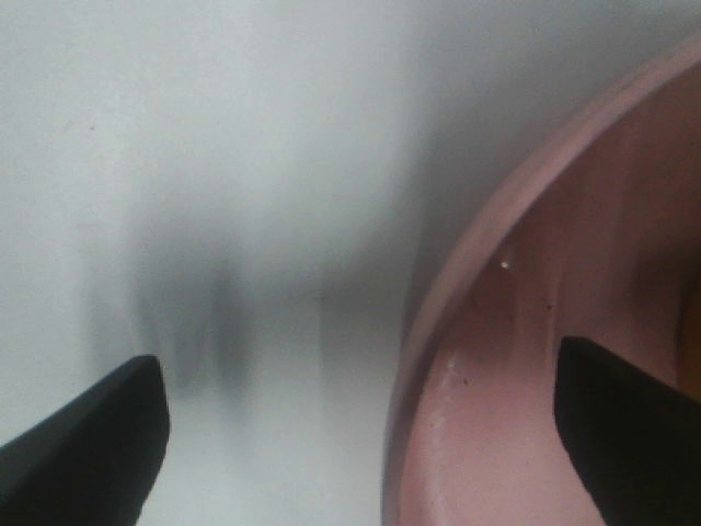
Query: Depth of the spot at column 58, row 404 from the viewer?
Result: 13.2 centimetres.
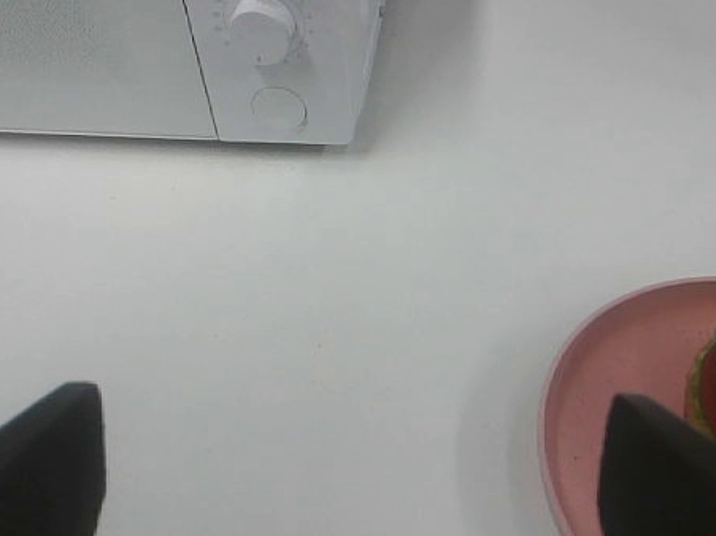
Query: Depth of the spot at column 226, row 10 from the viewer?
Result: 45.7 centimetres.
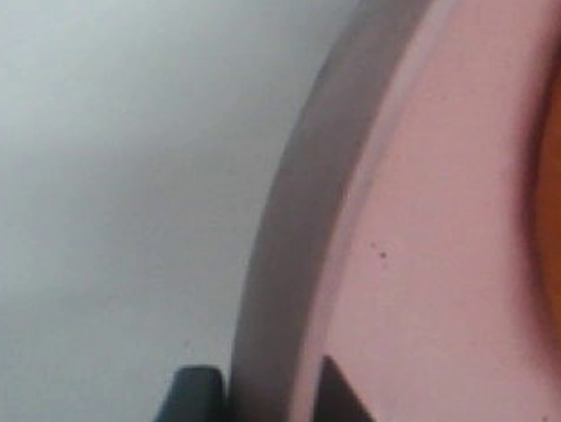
Query: Depth of the spot at column 203, row 329 from the viewer?
Result: 25.6 centimetres.
